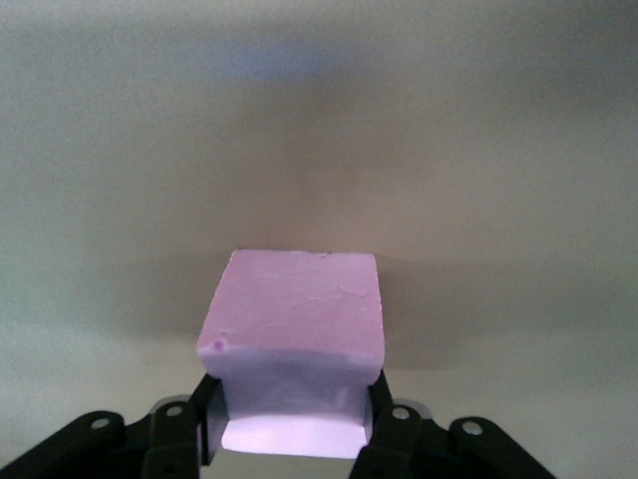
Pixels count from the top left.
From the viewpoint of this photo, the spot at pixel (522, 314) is 0.18 m away.
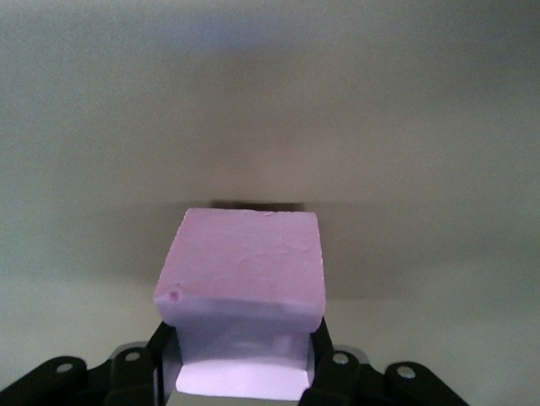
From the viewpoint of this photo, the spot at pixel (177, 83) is 0.15 m away.
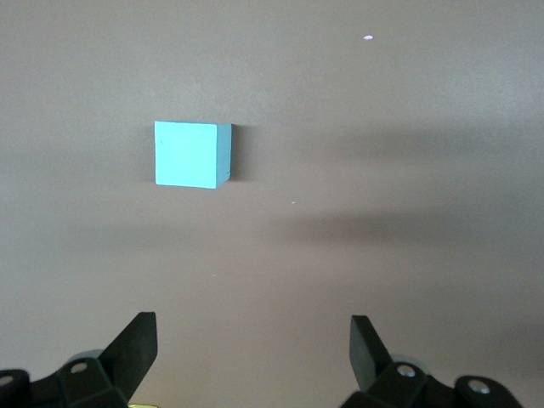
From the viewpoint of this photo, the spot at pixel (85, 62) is 0.35 m away.
